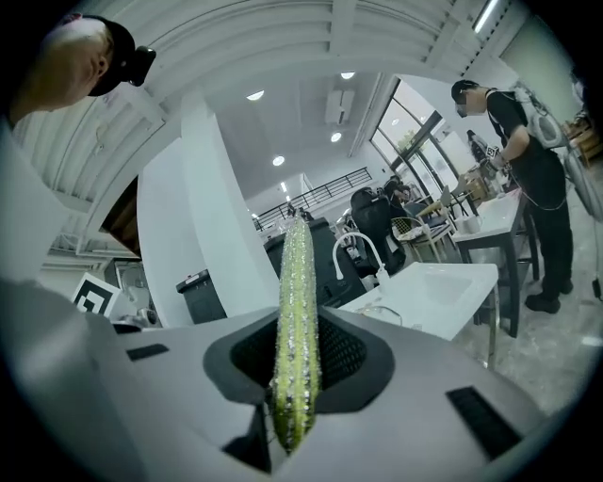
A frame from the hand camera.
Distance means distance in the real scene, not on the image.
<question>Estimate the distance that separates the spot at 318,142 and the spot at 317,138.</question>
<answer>0.24 m</answer>
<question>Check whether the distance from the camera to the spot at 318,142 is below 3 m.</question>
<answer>no</answer>
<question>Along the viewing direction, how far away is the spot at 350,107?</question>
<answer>4.05 m</answer>
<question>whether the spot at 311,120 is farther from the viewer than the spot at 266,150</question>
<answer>no</answer>
